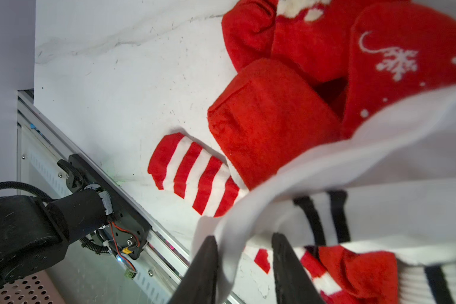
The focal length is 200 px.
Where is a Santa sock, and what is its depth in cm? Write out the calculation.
Location: (415, 52)
Edge pixels: (378, 4), (417, 93)
Apparent size = √((417 - 378)² + (93 - 4)²) = 97 px
Real size ≈ 5.1 cm
Distance = focal length · real size / apparent size = 200 · 5.1 / 97 = 10.5 cm
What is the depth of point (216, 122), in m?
0.15
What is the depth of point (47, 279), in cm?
46.5
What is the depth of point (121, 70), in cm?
27.1
